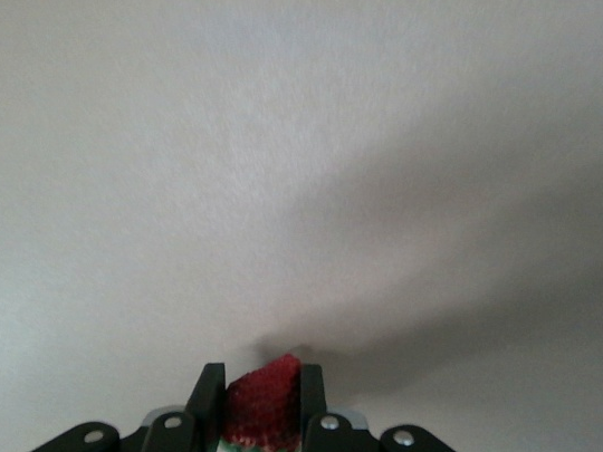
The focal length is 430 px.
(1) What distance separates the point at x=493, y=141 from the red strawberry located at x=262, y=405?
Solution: 11.7 centimetres
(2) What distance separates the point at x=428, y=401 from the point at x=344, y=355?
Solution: 3.6 centimetres
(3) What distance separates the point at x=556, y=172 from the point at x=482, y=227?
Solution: 2.9 centimetres
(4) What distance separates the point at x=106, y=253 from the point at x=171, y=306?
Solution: 3.6 centimetres
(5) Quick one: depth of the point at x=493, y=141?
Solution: 14.6 centimetres
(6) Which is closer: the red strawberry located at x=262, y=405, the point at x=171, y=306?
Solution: The red strawberry located at x=262, y=405
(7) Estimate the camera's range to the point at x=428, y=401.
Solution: 16.5 centimetres
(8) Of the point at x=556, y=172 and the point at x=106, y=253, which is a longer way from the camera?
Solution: The point at x=106, y=253
